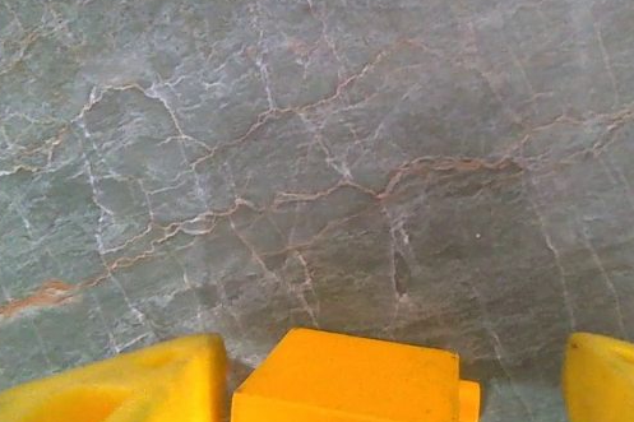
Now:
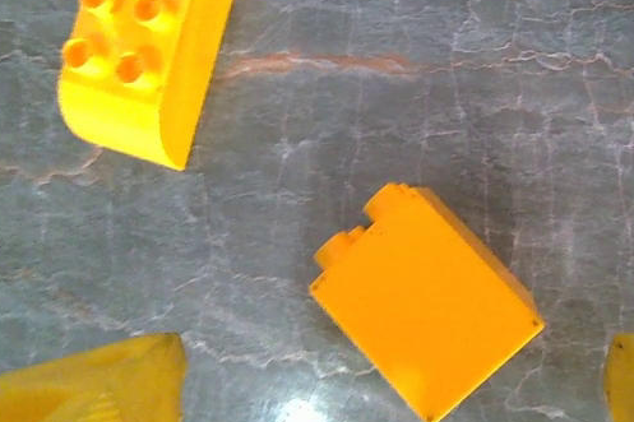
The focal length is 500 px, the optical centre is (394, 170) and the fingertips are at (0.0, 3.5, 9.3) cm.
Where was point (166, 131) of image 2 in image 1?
out of view
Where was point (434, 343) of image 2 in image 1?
out of view
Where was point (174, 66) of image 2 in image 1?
out of view
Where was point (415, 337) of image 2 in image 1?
out of view
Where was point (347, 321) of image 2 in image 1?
out of view
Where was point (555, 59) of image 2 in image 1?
[199, 222]
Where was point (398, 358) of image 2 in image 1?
out of view
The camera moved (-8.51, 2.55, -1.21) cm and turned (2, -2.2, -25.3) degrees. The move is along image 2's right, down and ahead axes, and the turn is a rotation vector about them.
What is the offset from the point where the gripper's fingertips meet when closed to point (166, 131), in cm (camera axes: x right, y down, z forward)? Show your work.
In image 1: out of view, so can't triangulate
Estimated depth ≈ 13.4 cm
Right of the camera = (x − centre x) × depth / focal length = (166 − 394) × 13.4 / 500 = -6.1 cm
Down from the camera = (y − centre y) × depth / focal length = (131 − 170) × 13.4 / 500 = -1.0 cm
Offset = (right, down, depth) − fingertips = (-6.1, -1.0, 13.4) − (0.0, 3.5, 9.3) = (-6.1, -4.5, 4.1) cm
Would closing now pinch that exact spot? no
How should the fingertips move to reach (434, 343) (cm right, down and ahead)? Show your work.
In image 1: out of view, so can't triangulate
Estimated depth ≈ 10.1 cm
Right of the camera = (x − centre x) × depth / focal length = (434 − 394) × 10.1 / 500 = 0.8 cm
Down from the camera = (y − centre y) × depth / focal length = (343 − 170) × 10.1 / 500 = 3.5 cm
Offset = (right, down, depth) − fingertips = (0.8, 3.5, 10.1) − (0.0, 3.5, 9.3) = (0.8, 0.0, 0.8) cm
Would closing now pinch that exact spot? maybe
